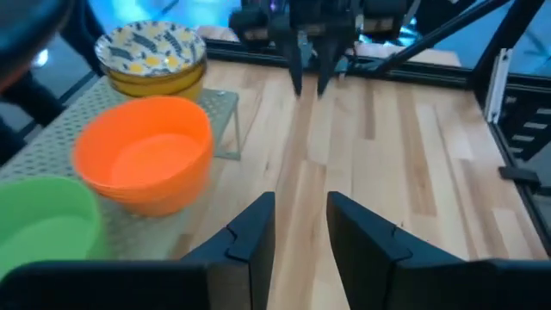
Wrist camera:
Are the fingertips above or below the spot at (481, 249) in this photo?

above

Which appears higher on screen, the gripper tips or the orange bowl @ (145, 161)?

the orange bowl @ (145, 161)

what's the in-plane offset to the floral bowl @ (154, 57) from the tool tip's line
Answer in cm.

left 17.1 cm and up 5.5 cm

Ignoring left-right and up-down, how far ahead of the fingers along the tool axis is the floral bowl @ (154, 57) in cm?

28.5 cm

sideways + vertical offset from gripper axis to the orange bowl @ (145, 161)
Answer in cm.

left 14.5 cm and down 4.4 cm

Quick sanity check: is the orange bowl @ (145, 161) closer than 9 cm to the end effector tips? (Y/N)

N

